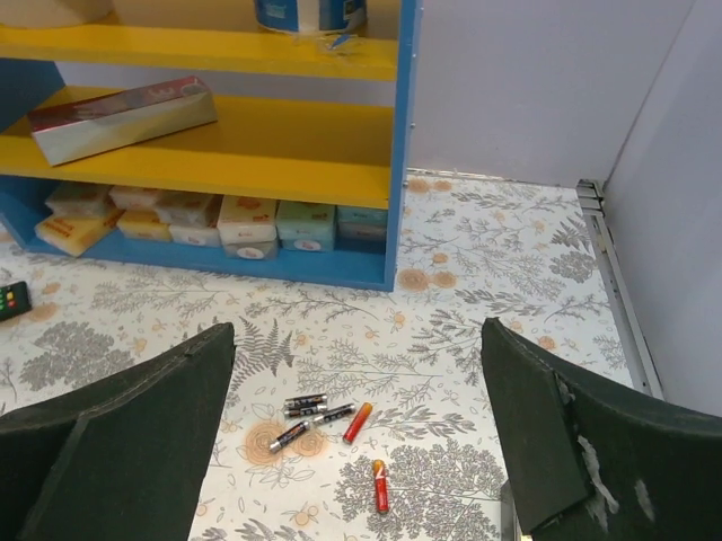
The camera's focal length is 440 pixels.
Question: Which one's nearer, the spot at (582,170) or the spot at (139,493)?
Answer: It looks like the spot at (139,493) is nearer.

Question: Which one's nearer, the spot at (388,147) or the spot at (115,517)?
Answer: It looks like the spot at (115,517) is nearer.

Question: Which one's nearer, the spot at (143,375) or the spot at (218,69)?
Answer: It looks like the spot at (143,375) is nearer.

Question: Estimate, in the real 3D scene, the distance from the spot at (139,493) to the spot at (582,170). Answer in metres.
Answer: Straight line: 0.774 metres.

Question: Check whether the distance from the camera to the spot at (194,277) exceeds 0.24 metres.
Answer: Yes.

